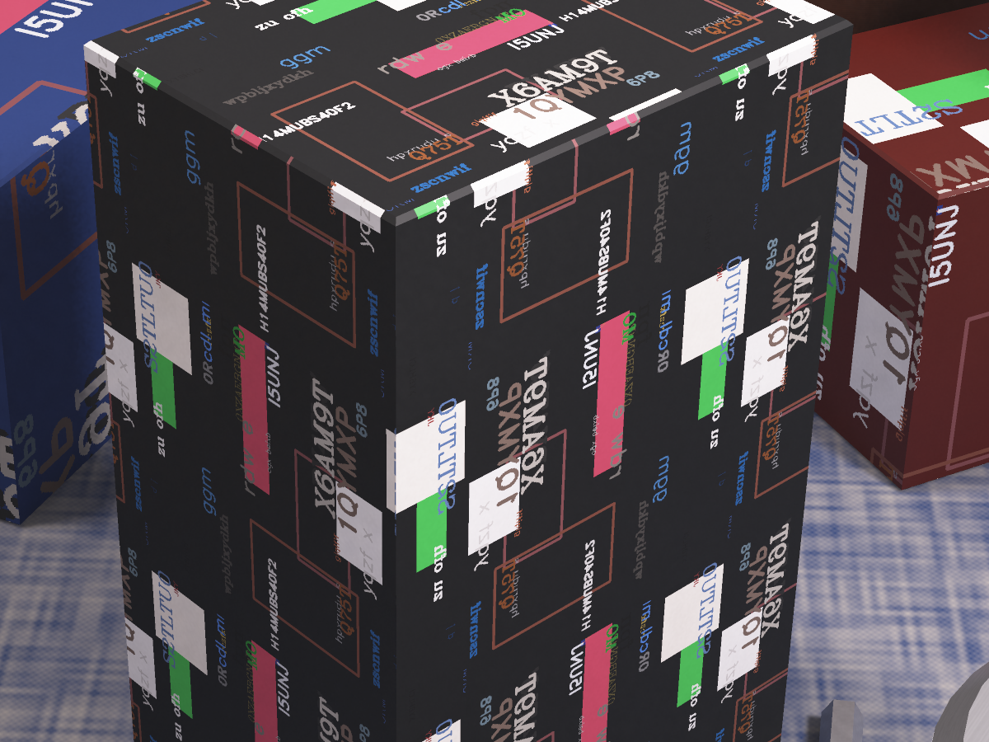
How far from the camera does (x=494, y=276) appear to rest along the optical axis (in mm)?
370

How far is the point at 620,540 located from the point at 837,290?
17.4cm

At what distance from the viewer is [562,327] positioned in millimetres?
386

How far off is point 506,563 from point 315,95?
0.248ft

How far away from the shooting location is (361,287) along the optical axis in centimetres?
36.3

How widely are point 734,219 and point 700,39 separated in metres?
0.028

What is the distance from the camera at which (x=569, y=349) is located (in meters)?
0.389

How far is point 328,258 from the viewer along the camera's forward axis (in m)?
0.366

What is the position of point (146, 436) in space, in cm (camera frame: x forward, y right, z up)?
(42.3, -5.5, -1.0)

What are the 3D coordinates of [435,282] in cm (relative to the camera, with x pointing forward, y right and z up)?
(36.2, -0.8, 1.2)

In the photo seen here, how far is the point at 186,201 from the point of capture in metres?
0.388

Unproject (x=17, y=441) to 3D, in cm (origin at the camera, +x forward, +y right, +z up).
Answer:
(55.0, -9.7, -1.4)

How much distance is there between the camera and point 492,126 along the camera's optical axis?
0.374 m

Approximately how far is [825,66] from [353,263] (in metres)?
0.086

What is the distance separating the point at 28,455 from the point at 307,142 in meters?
0.205

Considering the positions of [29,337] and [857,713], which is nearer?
[857,713]

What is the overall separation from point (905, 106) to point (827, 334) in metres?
0.053

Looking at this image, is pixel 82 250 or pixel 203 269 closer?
pixel 203 269

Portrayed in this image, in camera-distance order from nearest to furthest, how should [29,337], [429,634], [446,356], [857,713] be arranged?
[446,356], [429,634], [857,713], [29,337]

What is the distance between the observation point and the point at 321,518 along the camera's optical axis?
1.289 feet

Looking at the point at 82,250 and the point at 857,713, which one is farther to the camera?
the point at 82,250

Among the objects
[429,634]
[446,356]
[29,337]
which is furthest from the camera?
[29,337]

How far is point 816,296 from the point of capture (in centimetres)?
42.9
